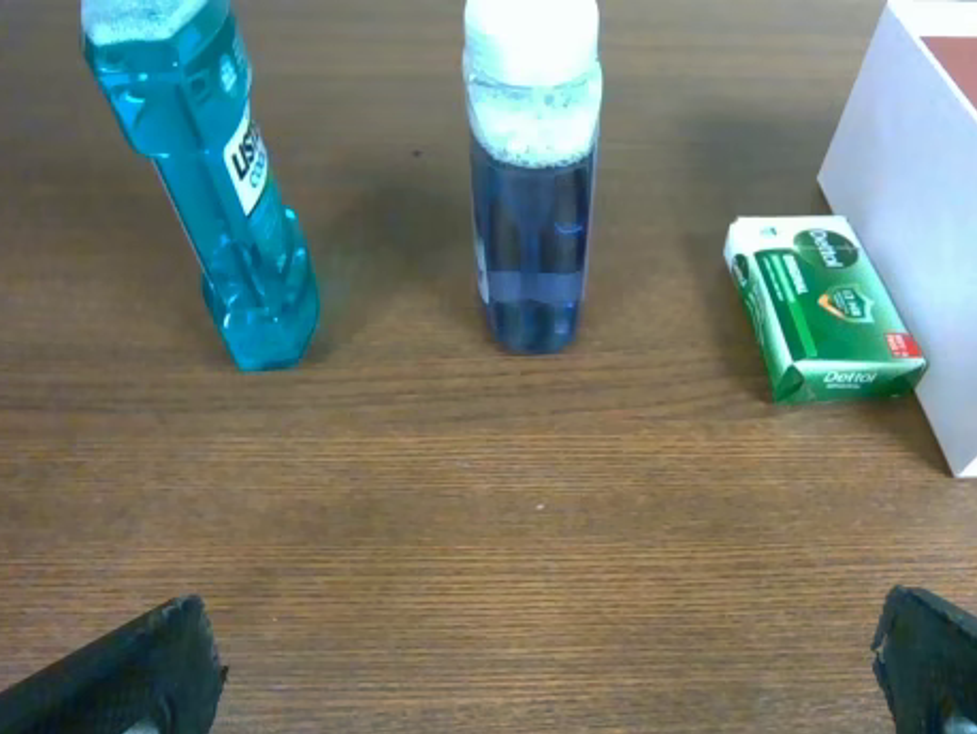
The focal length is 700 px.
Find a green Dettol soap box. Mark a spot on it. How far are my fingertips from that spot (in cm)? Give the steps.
Where the fingertips would meet: pixel (551, 631), depth ≈ 9.5 cm
Green Dettol soap box: pixel (841, 350), depth ≈ 26.3 cm
Ahead = object depth - fingertip depth = 26.3 - 9.5 = 16.8 cm
Right of the fingertips ≈ 10.9 cm
Down from the fingertips ≈ -4.7 cm
Total distance = √(ahead² + right² + down²) = √(16.8² + 10.9² + (-4.7)²) = 20.6 cm
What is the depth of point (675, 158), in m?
0.39
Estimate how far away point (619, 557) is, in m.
0.23
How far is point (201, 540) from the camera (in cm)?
23.0
